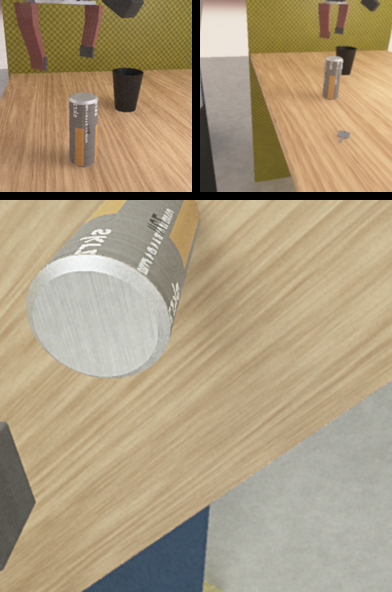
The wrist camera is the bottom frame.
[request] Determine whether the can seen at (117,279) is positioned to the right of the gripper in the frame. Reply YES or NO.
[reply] NO
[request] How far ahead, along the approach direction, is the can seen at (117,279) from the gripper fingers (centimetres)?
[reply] 7.3 centimetres
